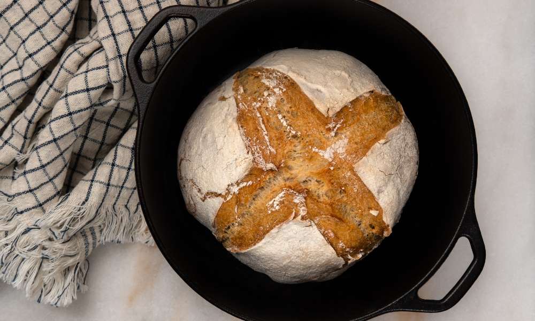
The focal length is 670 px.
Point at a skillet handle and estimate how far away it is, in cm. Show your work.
Location: (147, 36)
Opposite edges: (131, 84), (192, 6)
Size in pixels = √((192 − 131)² + (84 − 6)²) = 99 px
Real size ≈ 7.7 cm
Depth = focal length × real size ÷ size in pixels = 670 × 7.7 ÷ 99 = 52.1 cm
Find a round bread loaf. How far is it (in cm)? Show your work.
Location: (298, 164)
Opposite edges: (188, 207), (407, 121)
Size in pixels = √((407 − 188)² + (207 − 121)²) = 235 px
Real size ≈ 18.8 cm
Depth = focal length × real size ÷ size in pixels = 670 × 18.8 ÷ 235 = 53.6 cm
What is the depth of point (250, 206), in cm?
53.1
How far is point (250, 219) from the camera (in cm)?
53.3
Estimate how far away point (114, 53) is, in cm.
56.3
